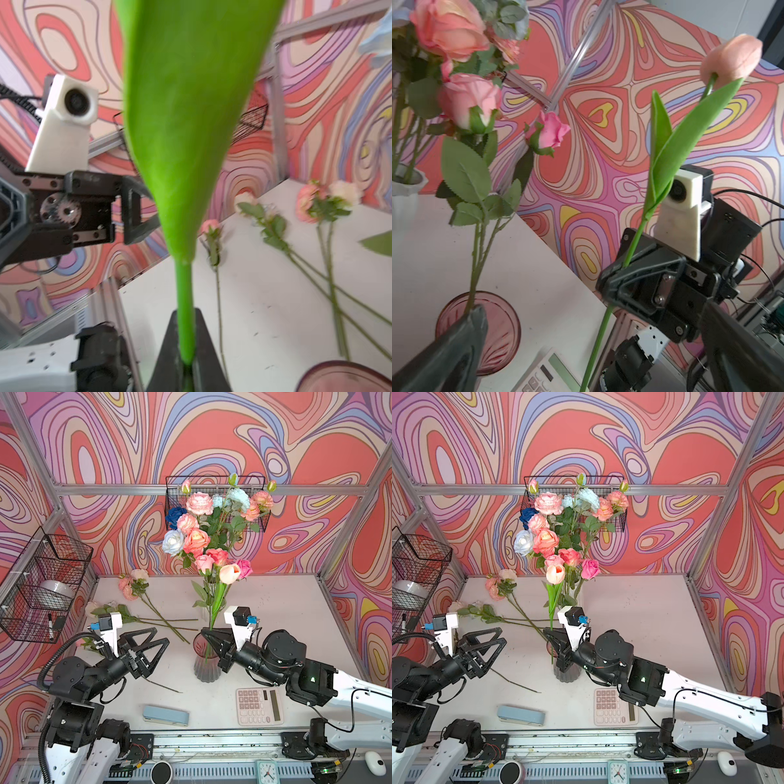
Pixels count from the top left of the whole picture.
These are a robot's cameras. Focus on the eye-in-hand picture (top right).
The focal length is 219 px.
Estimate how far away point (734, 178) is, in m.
0.72
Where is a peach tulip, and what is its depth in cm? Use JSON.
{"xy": [731, 59], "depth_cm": 16.3}
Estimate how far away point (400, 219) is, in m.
0.35
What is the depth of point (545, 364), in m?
0.47
